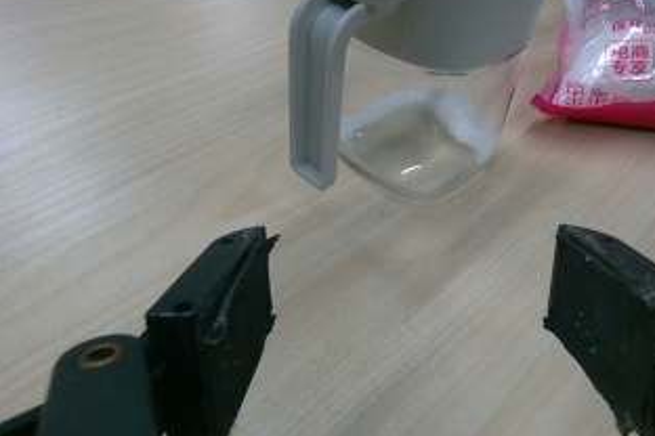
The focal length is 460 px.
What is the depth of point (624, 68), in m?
0.248
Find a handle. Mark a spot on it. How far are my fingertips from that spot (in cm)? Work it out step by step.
Where the fingertips would meet: at (414, 252), depth ≈ 11.4 cm
Handle: at (328, 17), depth ≈ 14.8 cm
Ahead = object depth - fingertip depth = 14.8 - 11.4 = 3.4 cm
Right of the fingertips ≈ -2.5 cm
Down from the fingertips ≈ -7.4 cm
Total distance = √(ahead² + right² + down²) = √(3.4² + (-2.5)² + (-7.4)²) = 8.5 cm
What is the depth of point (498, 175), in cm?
23.5
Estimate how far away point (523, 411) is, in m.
0.153
